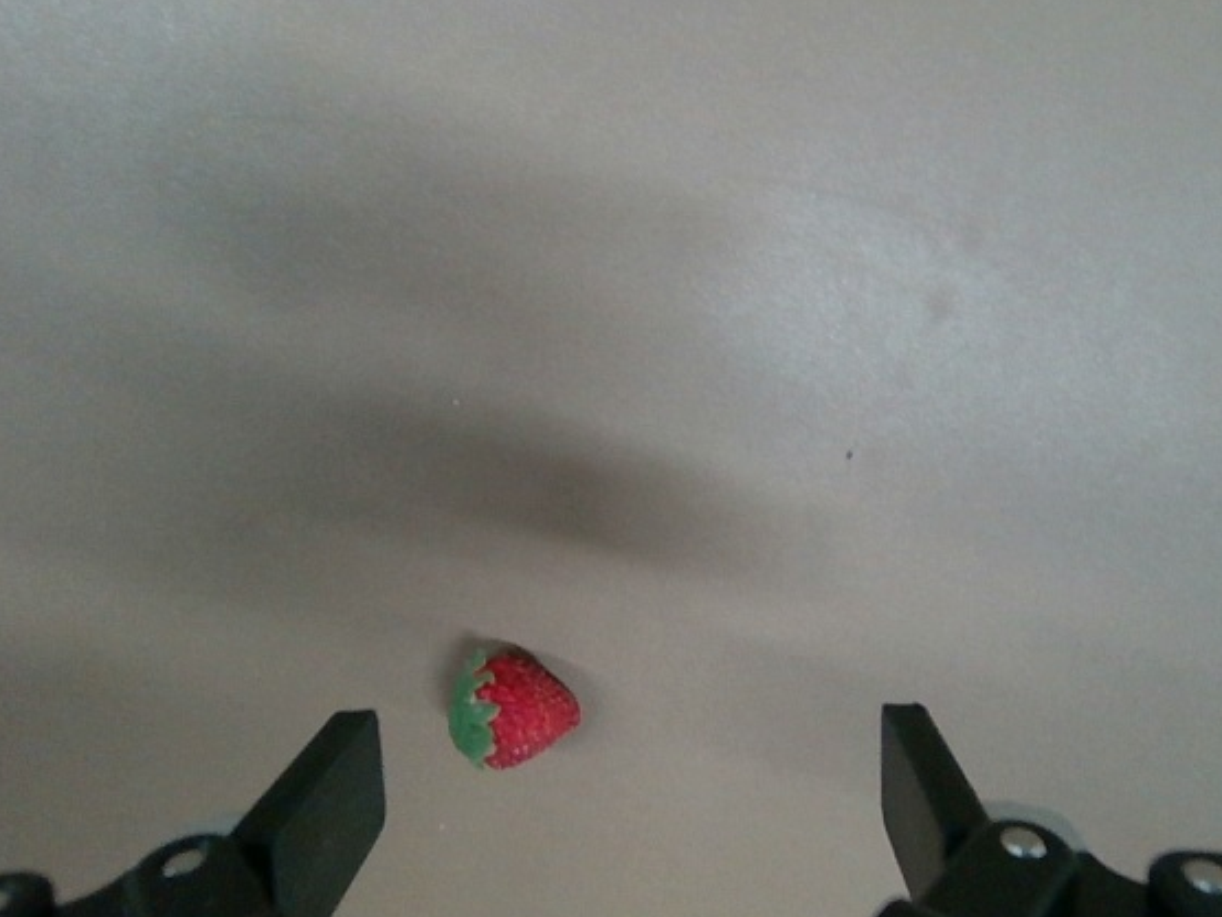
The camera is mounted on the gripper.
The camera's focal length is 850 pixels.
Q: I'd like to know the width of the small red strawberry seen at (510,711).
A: 3.1 cm
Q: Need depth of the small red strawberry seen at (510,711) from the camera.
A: 23.4 cm
